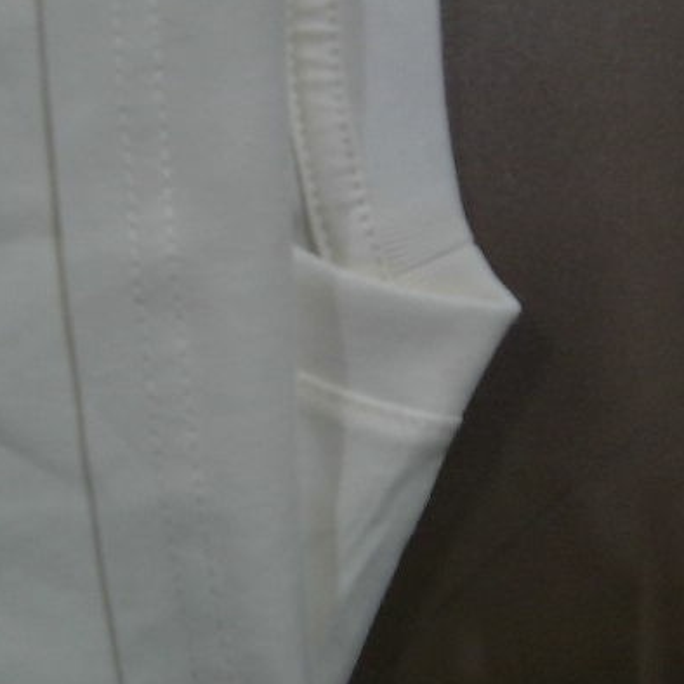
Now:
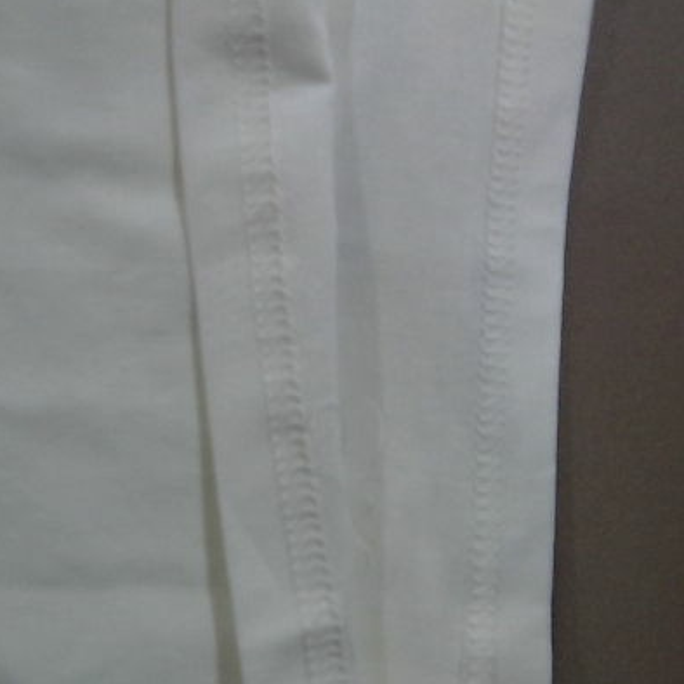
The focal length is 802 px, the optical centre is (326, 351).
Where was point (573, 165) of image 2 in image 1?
out of view
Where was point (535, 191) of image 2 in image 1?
out of view
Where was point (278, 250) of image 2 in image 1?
out of view
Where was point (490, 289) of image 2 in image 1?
out of view
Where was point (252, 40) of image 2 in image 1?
out of view
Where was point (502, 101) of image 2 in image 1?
out of view
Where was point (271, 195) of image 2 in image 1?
out of view
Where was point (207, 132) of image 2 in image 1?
out of view
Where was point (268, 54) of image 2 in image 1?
out of view
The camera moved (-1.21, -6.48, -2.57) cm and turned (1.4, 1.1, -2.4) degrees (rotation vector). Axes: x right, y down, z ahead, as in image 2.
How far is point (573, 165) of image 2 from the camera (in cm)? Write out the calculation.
Same point in image 1: out of view, so can't triangulate
Depth by eye ≈ 17.5 cm
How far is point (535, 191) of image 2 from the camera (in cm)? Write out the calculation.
Same point in image 1: out of view, so can't triangulate
Depth by eye ≈ 17.2 cm
